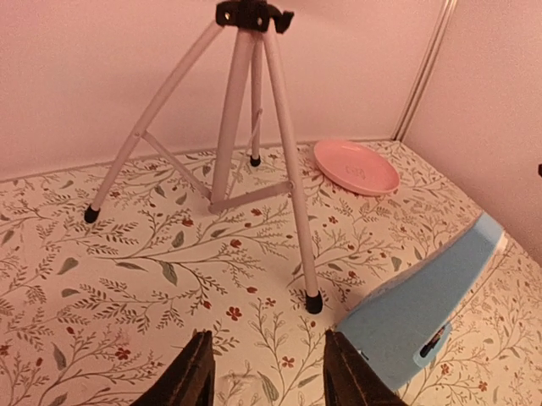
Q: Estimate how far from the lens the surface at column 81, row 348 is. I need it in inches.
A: About 8.6 inches from the camera.
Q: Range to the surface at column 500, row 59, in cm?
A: About 53.7 centimetres.
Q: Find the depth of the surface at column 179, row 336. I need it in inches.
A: Somewhere near 10.3 inches.
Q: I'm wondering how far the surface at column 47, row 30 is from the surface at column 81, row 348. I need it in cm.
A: Around 42.3 centimetres, point to point.
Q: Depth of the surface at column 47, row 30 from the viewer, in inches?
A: Estimated at 11.2 inches.
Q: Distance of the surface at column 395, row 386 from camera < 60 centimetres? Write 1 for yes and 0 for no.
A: 1
